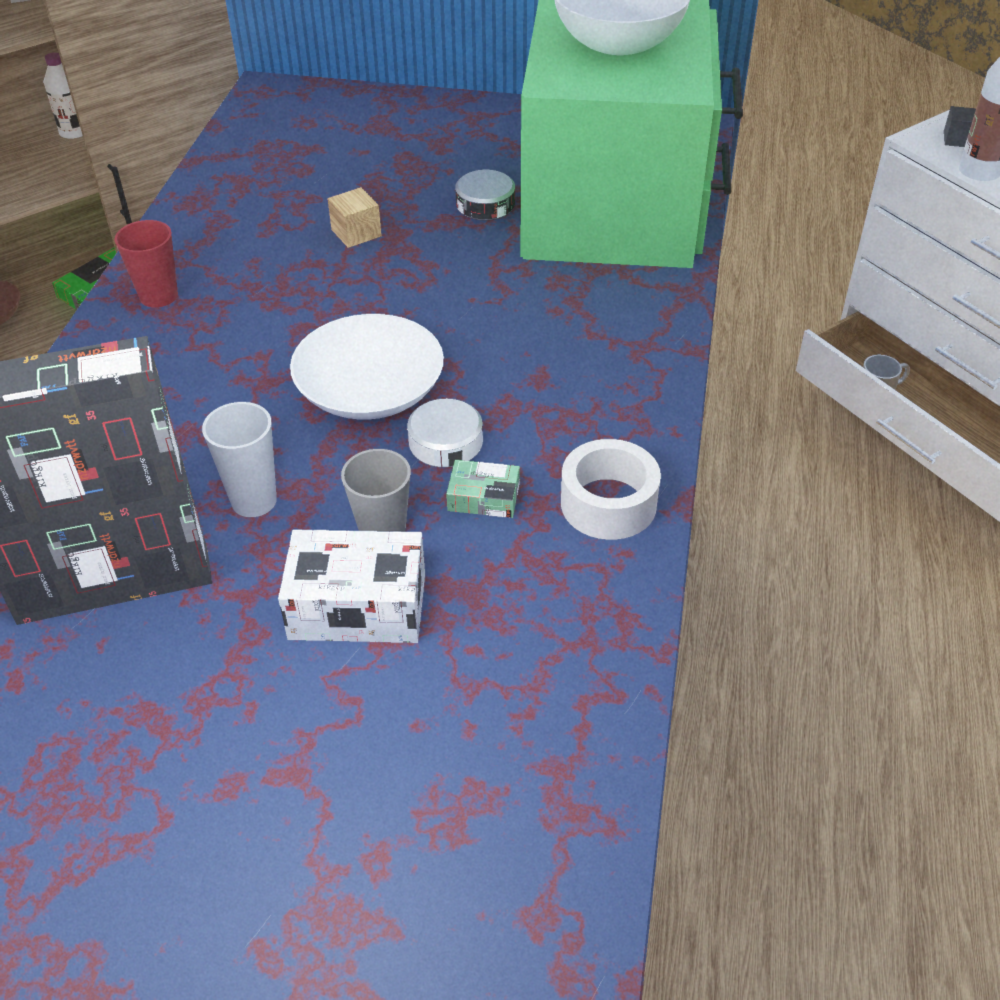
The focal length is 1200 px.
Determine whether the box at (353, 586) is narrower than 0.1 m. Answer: No
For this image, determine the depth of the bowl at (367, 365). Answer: From where the picture was taken, the bowl at (367, 365) is about 1.47 m away.
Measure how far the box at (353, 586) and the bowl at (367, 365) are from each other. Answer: In the real scene, the box at (353, 586) and the bowl at (367, 365) are separated by 0.41 m, point to point.
